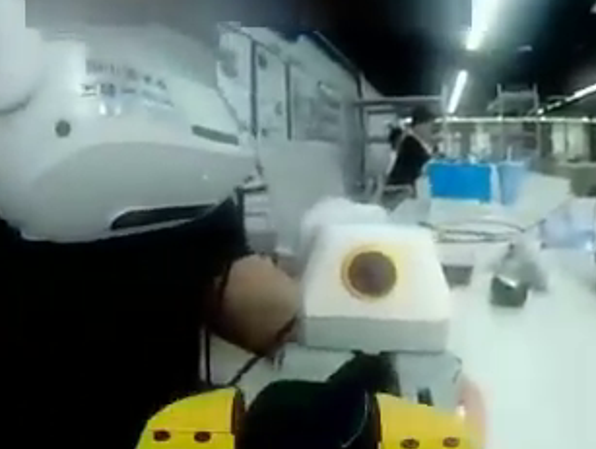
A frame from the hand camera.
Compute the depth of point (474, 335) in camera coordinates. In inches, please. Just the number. 15.6
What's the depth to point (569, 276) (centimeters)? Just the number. 52.3
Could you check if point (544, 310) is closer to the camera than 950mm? yes
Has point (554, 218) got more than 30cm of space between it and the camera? yes
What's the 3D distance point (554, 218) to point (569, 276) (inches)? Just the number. 8.6
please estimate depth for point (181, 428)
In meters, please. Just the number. 0.080
